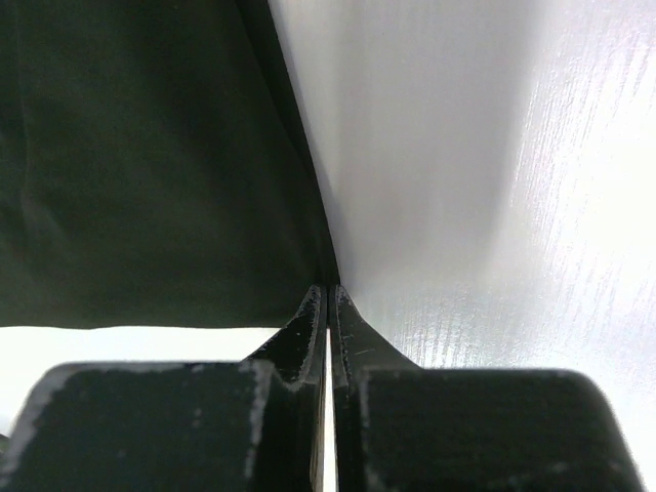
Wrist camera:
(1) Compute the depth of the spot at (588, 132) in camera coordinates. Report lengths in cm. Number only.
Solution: 9.8
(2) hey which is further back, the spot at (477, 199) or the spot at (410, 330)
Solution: spot at (410, 330)
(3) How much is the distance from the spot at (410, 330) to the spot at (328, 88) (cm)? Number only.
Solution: 8.7
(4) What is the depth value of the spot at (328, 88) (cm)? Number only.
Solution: 11.8
